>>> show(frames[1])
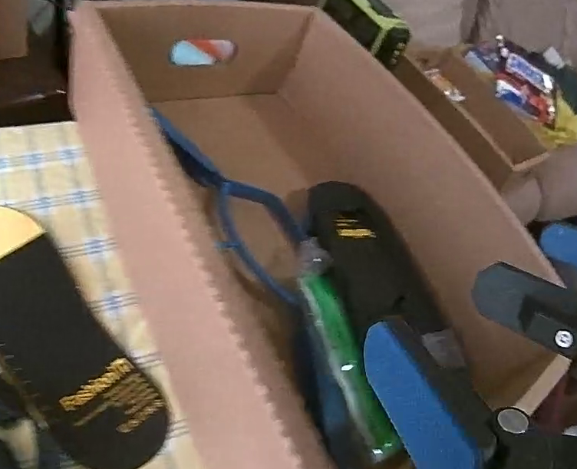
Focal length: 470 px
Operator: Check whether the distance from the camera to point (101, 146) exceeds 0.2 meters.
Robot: yes
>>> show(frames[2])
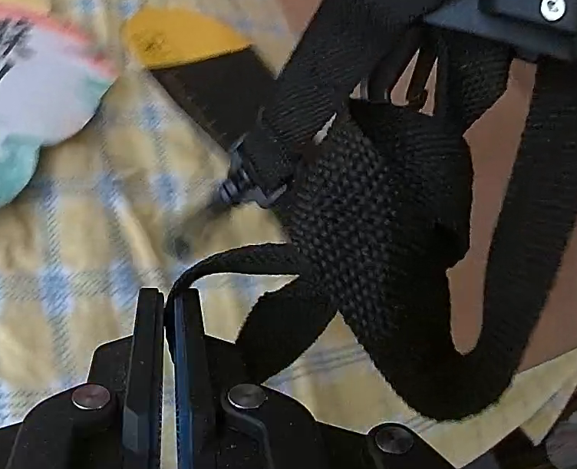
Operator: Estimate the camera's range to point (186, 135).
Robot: The distance from the camera to point (186, 135) is 0.243 meters.
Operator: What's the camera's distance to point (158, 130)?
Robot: The distance from the camera to point (158, 130) comes out to 0.235 meters.
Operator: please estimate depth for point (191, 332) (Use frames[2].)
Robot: The distance from the camera to point (191, 332) comes out to 0.103 meters.
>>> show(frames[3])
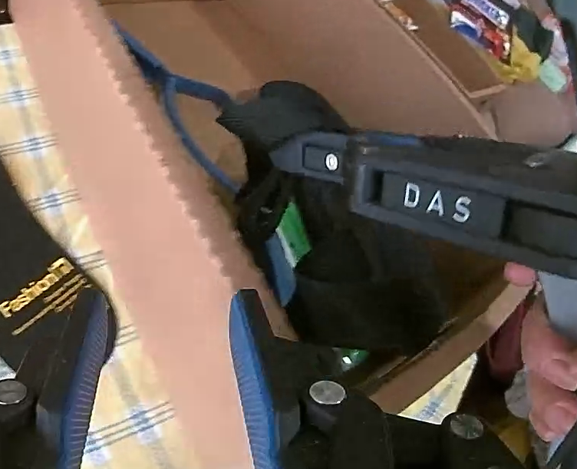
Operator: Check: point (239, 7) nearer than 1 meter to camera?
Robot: yes
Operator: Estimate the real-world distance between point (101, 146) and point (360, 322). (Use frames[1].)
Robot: The distance from point (101, 146) to point (360, 322) is 0.220 meters.
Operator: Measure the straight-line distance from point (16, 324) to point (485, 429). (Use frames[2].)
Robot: Going straight from point (16, 324) to point (485, 429) covers 0.264 meters.
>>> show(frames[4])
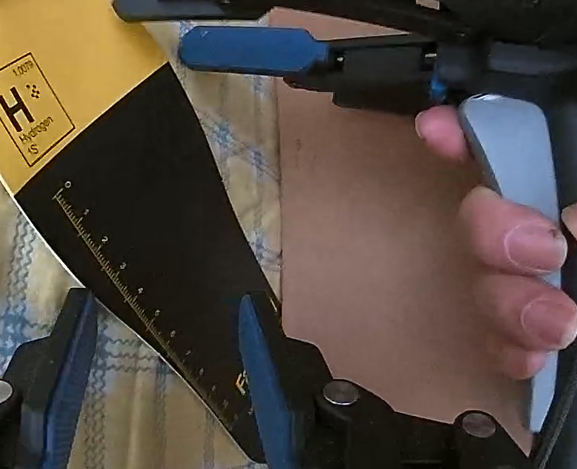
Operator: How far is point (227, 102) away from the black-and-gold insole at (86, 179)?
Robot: A straight line from point (227, 102) to the black-and-gold insole at (86, 179) would be 0.108 meters long.
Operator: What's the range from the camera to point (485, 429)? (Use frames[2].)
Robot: Relative to the camera, point (485, 429) sits at a depth of 0.258 meters.
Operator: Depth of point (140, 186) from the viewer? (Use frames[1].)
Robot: Seen from the camera, point (140, 186) lies at a depth of 0.256 meters.
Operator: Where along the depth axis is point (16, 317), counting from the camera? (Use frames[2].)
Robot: From the lens, point (16, 317) is about 0.156 meters away.
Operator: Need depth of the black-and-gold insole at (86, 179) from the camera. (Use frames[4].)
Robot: The black-and-gold insole at (86, 179) is at a depth of 0.128 meters.
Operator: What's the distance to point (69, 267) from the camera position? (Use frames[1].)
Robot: The depth at point (69, 267) is 0.295 meters.
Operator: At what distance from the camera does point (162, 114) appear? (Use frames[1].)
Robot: The depth at point (162, 114) is 0.416 meters.
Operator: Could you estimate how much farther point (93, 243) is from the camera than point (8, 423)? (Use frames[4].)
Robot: The additional distance from the camera to point (93, 243), beyond point (8, 423), is 0.065 meters.
